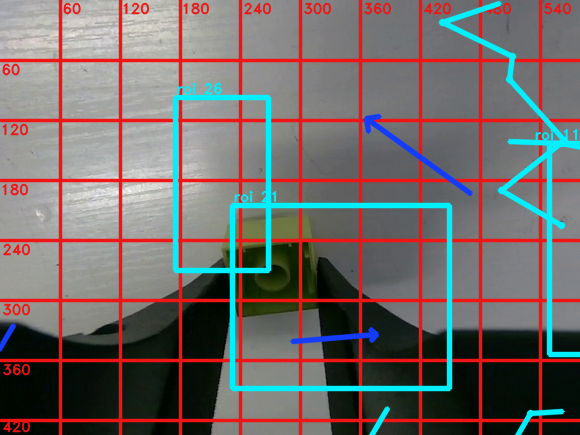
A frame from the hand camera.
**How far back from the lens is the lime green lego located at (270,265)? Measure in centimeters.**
~12.2 centimetres

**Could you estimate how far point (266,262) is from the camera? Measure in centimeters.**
~12.2 centimetres

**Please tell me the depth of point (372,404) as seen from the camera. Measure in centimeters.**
~5.9 centimetres

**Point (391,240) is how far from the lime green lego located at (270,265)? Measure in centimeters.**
~5.4 centimetres

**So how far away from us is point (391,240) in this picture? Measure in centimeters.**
~14.6 centimetres

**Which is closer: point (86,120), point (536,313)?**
point (86,120)

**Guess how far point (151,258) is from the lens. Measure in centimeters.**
~14.8 centimetres

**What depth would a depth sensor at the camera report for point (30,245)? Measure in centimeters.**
~14.4 centimetres

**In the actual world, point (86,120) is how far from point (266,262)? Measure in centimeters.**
~8.0 centimetres

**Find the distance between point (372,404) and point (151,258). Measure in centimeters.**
~11.4 centimetres

